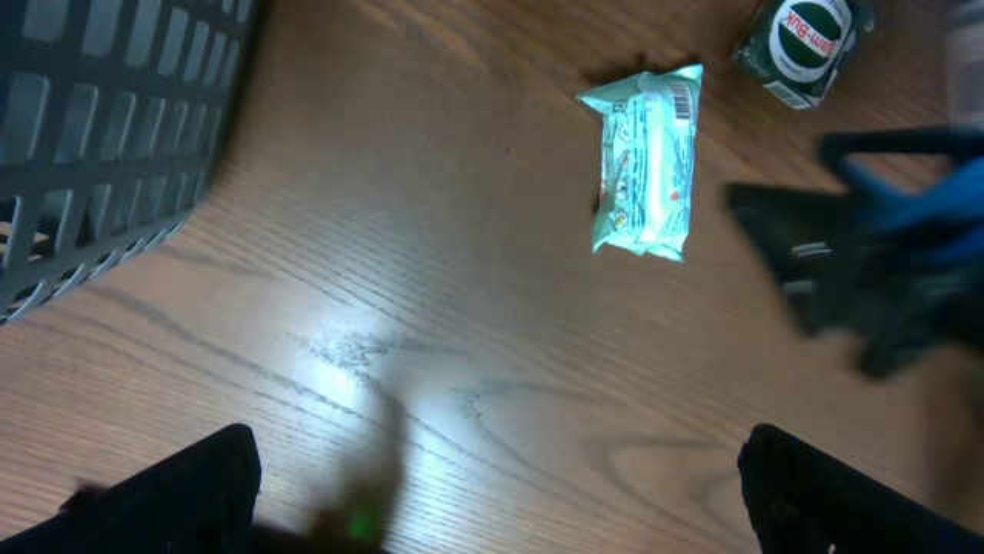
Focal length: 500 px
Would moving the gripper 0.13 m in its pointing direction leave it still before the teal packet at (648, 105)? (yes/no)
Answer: Yes
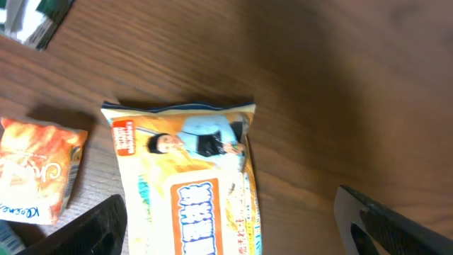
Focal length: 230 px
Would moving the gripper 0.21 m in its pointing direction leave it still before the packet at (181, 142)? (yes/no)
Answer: No
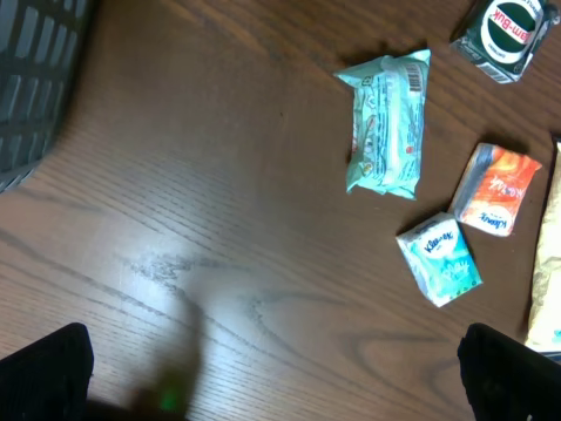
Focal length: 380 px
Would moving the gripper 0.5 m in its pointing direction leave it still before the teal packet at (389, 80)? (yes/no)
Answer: No
